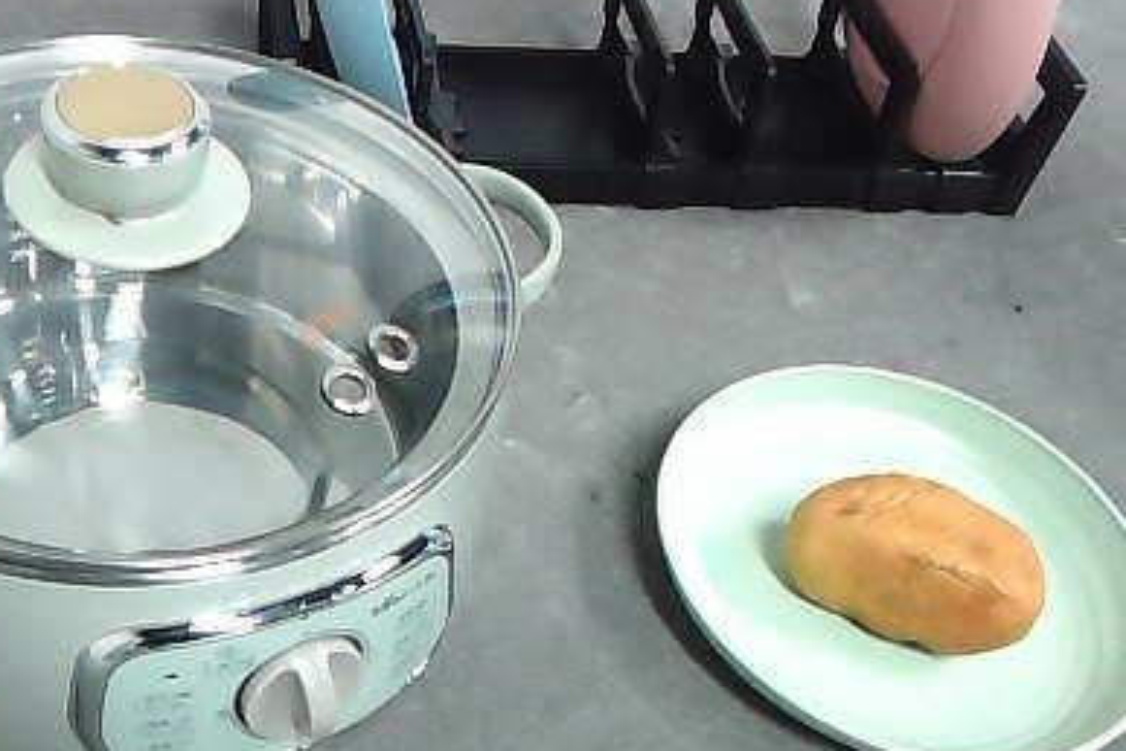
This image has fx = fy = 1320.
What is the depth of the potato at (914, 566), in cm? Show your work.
Physical size ~ 6.1 cm
Edge pixels: (881, 633), (953, 490)
Apparent size = sqrt((953 - 881)**2 + (633 - 490)**2) = 160 px
Distance from the camera = focal length * physical size / apparent size = 1320 * 6.1 / 160 = 50.3 cm
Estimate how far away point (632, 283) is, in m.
0.66
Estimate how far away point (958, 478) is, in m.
0.58
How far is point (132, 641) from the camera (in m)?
0.35
